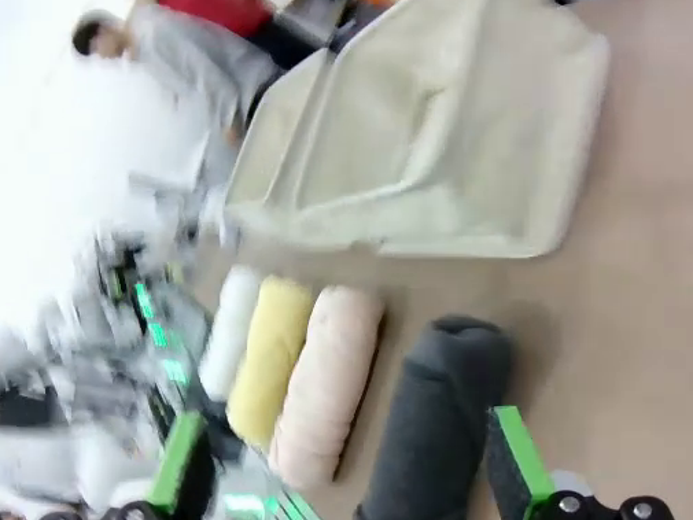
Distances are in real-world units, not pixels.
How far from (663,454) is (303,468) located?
1.161ft

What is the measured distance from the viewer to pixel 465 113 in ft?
1.023

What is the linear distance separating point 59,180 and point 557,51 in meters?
4.400

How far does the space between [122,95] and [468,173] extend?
14.322 feet

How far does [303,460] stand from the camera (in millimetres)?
479

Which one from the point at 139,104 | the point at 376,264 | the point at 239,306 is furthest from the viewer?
the point at 139,104

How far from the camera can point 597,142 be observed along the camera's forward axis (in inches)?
13.94

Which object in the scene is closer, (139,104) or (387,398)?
(387,398)

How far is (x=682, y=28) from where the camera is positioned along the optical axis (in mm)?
302

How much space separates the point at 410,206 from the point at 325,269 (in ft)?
1.198

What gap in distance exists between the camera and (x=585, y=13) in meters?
0.407

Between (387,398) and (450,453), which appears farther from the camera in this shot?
(387,398)

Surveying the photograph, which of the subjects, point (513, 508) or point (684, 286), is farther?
point (684, 286)

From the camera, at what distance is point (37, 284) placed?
382.6 centimetres

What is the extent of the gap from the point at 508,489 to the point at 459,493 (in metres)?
0.244

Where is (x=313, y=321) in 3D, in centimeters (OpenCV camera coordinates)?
(-3.5, 6.4, 51.8)

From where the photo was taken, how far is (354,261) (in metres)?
0.649

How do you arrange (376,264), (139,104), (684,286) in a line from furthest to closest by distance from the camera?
(139,104)
(376,264)
(684,286)

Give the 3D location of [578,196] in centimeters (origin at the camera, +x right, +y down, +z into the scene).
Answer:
(17.9, -5.1, 35.7)

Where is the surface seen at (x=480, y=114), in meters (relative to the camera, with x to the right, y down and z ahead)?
(0.090, -0.099, 0.319)

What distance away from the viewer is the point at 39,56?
3549 millimetres

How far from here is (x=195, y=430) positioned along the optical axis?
12.2 centimetres

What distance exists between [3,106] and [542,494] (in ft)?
15.722
